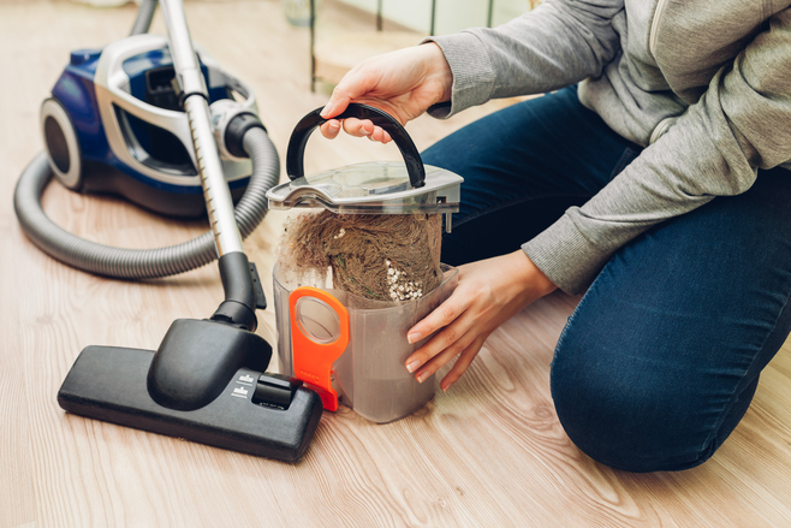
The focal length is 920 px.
- Not the length, the width: how wide is the dust container located at 361,270? In centimetres, please. Tell me briefly.
- About 18.2cm.
- need width of the metal telescopic tube located at 213,178
In centimetres, please. Tell me briefly.
- 2.9cm
- What does the orange plastic tool located at 317,339 measure lengthwise? In centimetres, please. Tell me briefly.
- About 12.5cm.
- narrower than 12cm, the orange plastic tool located at 317,339?
- Yes.
- What would a ruler say the dust container located at 361,270 is, lengthwise? In centimetres, please. Tell me briefly.
- Roughly 30.5cm.
- Please give distance of the dust container located at 361,270 from the orange plastic tool located at 317,339. In centimetres, please. Tell me briefly.
- The distance is about 9.5cm.
- Estimate the distance between the camera and the vacuum hose located at 141,257. In centimetres, please. Tell me briefly.
- Roughly 119.5cm.
